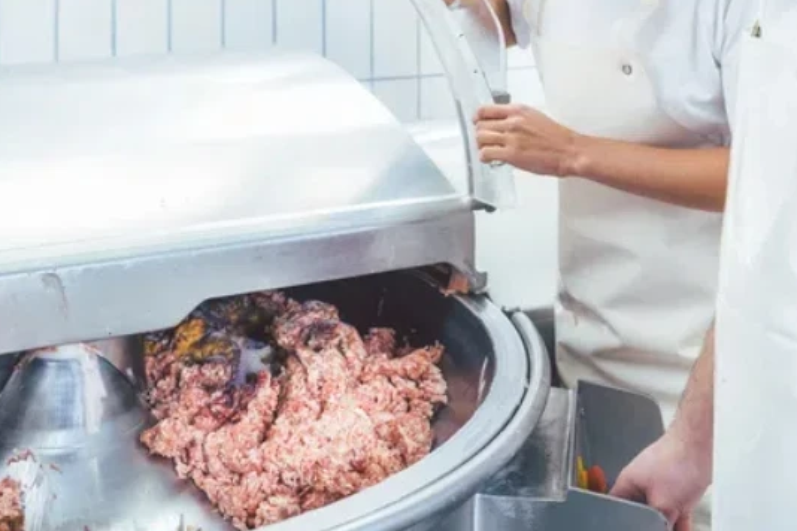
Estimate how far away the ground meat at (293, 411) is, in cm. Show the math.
Edges: (143, 401), (447, 401)
True span ≈ 32.9 cm
Span in pixels = 447 − 143 = 304 px
Focal length ≈ 1290 px
Distance = focal length × true span / span in pixels = 1290 × 32.9 / 304 = 139.6 cm
